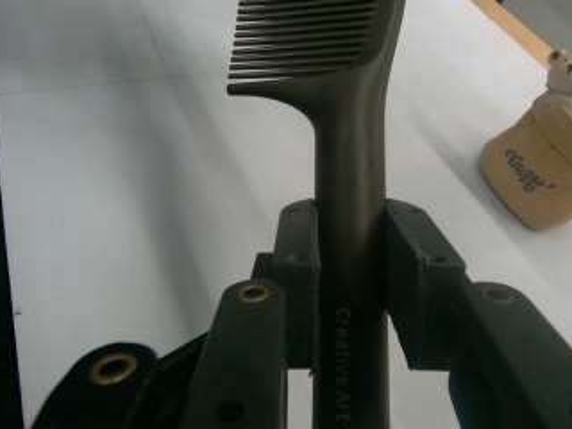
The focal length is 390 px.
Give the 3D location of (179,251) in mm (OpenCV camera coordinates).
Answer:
(-56, 20, 213)

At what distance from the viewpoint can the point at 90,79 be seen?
0.899 feet

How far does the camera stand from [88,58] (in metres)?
0.285

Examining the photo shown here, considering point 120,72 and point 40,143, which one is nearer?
point 40,143

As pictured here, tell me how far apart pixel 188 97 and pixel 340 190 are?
0.223 metres

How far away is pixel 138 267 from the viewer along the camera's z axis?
0.669 ft

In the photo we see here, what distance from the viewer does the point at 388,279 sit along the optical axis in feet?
0.281

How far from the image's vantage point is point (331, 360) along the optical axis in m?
0.080

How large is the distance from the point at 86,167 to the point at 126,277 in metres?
0.077

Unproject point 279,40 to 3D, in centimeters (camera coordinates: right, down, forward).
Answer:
(-0.1, -4.3, 9.7)

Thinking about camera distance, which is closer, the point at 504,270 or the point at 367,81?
the point at 367,81

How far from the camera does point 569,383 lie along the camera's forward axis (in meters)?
0.047

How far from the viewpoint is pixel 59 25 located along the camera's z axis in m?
0.299

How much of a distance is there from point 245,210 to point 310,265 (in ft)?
0.552

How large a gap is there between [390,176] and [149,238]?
6.45 inches

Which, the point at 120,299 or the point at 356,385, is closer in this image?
the point at 356,385

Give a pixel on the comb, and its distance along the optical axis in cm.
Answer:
[342, 134], 8.9 cm

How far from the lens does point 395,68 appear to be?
352mm
